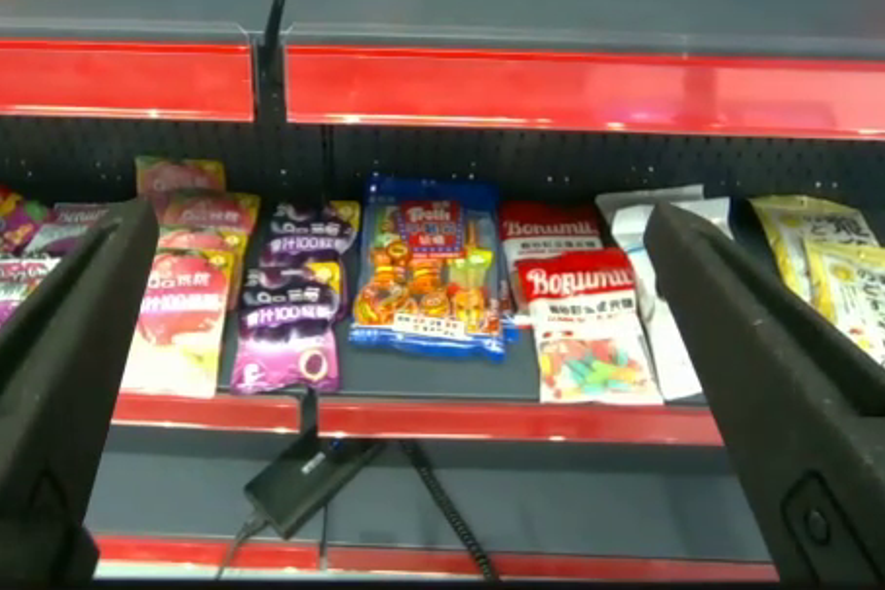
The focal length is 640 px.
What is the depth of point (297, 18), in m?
0.352
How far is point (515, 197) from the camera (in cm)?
82.4
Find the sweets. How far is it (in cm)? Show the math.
Location: (418, 269)
Opposite edges: (362, 262), (504, 272)
Apparent span = sqrt((504 - 362)**2 + (272 - 262)**2) = 142 px
Actual span ~ 15.8 cm
Depth = focal length * actual span / apparent span = 640 * 15.8 / 142 = 71.2 cm
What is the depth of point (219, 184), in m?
0.814
